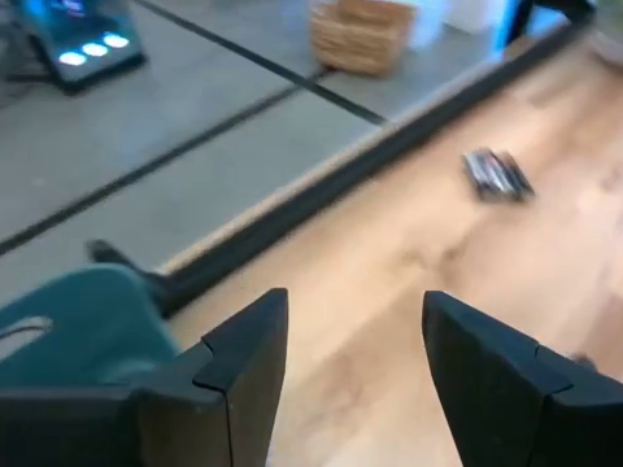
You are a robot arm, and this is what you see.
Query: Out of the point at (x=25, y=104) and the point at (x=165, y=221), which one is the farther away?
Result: the point at (x=25, y=104)
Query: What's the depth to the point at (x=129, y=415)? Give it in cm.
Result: 4 centimetres
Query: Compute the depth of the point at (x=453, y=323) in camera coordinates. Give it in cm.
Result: 8 centimetres
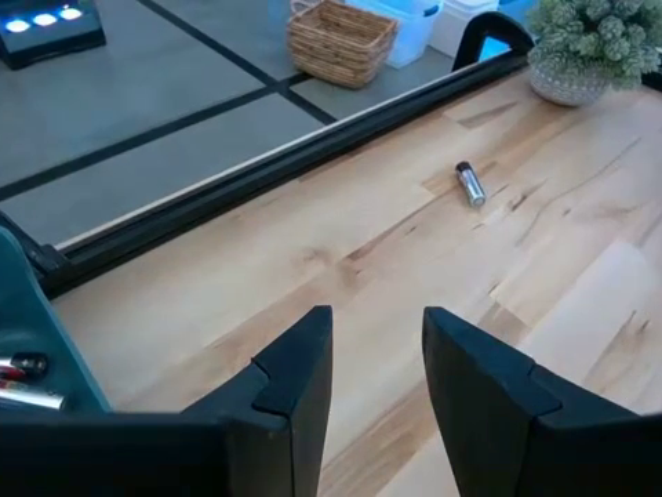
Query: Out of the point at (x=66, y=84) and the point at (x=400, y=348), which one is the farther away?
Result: the point at (x=66, y=84)
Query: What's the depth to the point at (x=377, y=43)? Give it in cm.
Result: 202 centimetres
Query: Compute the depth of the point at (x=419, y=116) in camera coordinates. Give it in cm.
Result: 49 centimetres
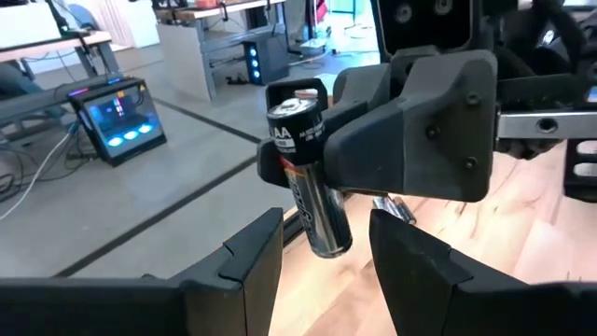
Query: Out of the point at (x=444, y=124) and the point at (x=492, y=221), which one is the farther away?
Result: the point at (x=492, y=221)
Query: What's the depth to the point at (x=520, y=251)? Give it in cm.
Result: 35 centimetres
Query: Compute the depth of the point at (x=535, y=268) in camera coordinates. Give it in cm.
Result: 33 centimetres
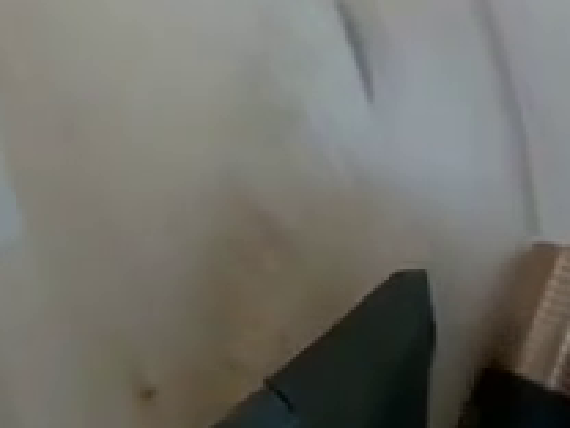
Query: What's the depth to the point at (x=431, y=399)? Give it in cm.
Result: 11 centimetres
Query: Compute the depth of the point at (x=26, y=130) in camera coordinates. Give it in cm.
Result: 11 centimetres
